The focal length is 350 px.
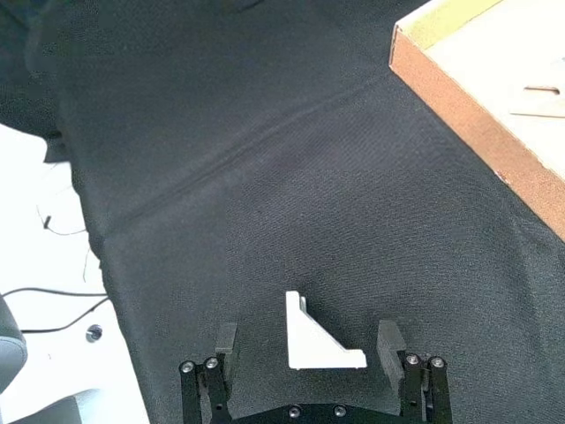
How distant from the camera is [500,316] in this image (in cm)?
20.1

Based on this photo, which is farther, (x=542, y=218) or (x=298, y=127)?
(x=298, y=127)

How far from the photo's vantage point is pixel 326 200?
241mm

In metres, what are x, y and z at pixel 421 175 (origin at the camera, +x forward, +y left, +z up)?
(0.236, -0.095, 0.026)

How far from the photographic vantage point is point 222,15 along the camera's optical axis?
12.34 inches

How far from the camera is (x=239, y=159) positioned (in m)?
0.262

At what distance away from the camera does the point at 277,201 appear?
0.806 feet

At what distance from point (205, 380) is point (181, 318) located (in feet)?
0.332

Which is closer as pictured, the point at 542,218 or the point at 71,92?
the point at 542,218

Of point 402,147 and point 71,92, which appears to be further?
point 71,92

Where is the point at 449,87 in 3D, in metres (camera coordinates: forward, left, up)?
(0.222, -0.108, 0.080)

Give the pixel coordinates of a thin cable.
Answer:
(50, 291)

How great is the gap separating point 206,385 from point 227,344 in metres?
0.017

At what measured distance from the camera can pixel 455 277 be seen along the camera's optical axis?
8.35 inches

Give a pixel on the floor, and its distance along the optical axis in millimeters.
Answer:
(30,265), 916 millimeters

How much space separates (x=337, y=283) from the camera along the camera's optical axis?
22.1 centimetres

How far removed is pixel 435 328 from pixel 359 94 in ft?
0.566

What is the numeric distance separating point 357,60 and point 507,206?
15.4 centimetres

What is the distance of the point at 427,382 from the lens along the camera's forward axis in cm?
12.9
